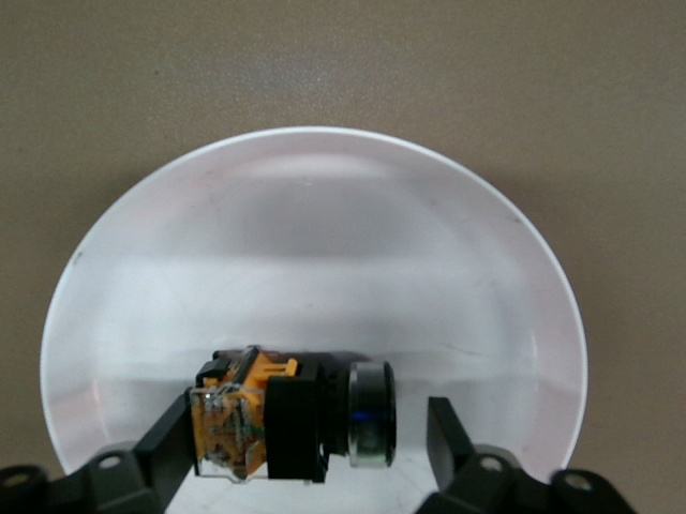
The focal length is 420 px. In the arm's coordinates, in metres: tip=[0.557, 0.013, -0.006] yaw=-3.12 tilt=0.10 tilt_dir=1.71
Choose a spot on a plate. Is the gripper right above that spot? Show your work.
Plate: pixel (321, 237)
Going straight down, the gripper lands at: (318, 409)
Offset right in the image ~ 0.003 m
Offset up in the image ~ 0.069 m
Image right, in the arm's axes = (cos(yaw), sin(yaw)) = (cos(-3.12), sin(-3.12)) = (-1.000, -0.022)
Image up, in the arm's axes = (-sin(yaw), cos(yaw)) = (0.022, -1.000)
Move = offset right * image right + offset up * image up = 0.003 * (-1.000, -0.022) + 0.069 * (0.022, -1.000) = (-0.001, -0.069) m
Target = tip + move = (0.557, 0.013) + (-0.001, -0.069) = (0.556, -0.056) m
Length of the move = sqrt((-0.001)**2 + (-0.069)**2) = 0.069 m
Lined up (within 0.02 m)? 0.069 >= 0.02, so no
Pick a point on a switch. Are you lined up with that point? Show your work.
Switch: pixel (285, 423)
Going straight down, the gripper lands at: (318, 409)
Offset right in the image ~ -0.008 m
Offset up in the image ~ 0.016 m, after correcting for the viewing angle (in raw pixels, the point is below the landing spot)
Image right, in the arm's axes = (cos(yaw), sin(yaw)) = (cos(-3.12), sin(-3.12)) = (-1.000, -0.022)
Image up, in the arm's axes = (-sin(yaw), cos(yaw)) = (0.022, -1.000)
Move = offset right * image right + offset up * image up = -0.008 * (-1.000, -0.022) + 0.016 * (0.022, -1.000) = (0.008, -0.016) m
Target = tip + move = (0.557, 0.013) + (0.008, -0.016) = (0.565, -0.003) m
Length of the move = sqrt(0.008**2 + (-0.016)**2) = 0.018 m
Lined up (within 0.02 m)? 0.018 < 0.02, so yes
